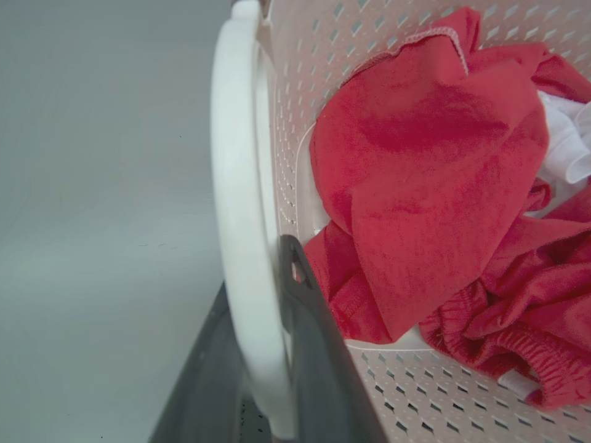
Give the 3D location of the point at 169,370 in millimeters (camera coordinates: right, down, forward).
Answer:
(-147, 176, 332)

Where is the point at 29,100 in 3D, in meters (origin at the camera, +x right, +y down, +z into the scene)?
(-0.330, -0.152, 0.340)

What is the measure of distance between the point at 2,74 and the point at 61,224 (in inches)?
8.28

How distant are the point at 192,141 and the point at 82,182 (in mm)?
142

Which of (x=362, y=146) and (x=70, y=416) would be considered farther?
(x=70, y=416)

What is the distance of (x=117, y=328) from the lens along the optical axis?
326 mm

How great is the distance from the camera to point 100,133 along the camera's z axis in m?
0.35

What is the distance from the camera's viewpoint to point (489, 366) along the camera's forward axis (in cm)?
18.0

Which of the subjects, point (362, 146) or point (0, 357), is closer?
point (362, 146)

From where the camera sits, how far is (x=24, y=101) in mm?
339

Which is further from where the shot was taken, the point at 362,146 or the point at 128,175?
the point at 128,175

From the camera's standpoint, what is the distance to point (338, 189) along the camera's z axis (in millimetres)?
183

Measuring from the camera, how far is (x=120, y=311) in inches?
12.94

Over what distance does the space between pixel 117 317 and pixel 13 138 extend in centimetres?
25.7

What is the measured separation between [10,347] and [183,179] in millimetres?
283

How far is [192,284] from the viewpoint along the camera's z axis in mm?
346

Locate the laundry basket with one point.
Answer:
(316, 48)

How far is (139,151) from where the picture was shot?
0.35 metres
